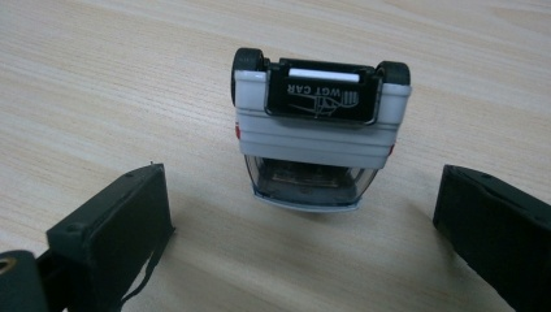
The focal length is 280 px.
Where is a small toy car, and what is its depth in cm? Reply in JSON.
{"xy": [319, 130], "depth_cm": 5.6}
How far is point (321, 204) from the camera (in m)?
0.07
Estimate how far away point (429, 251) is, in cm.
9.4
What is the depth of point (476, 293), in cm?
8.9
